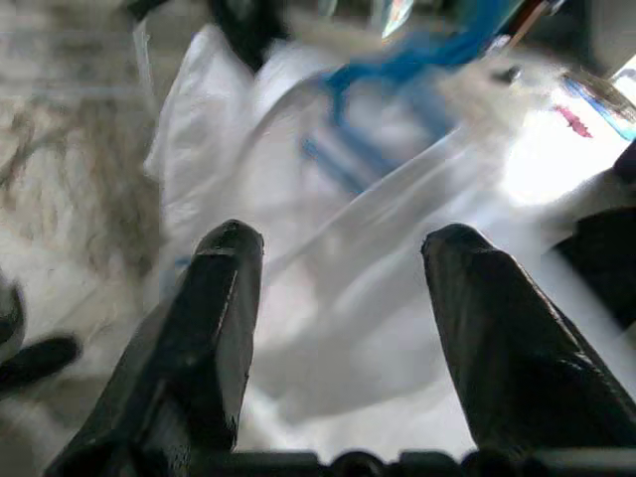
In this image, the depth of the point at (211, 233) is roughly 8.7 cm.
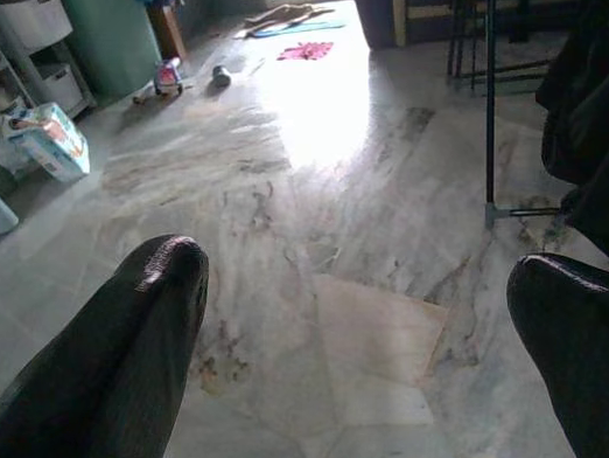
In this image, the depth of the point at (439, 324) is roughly 93.5 cm.
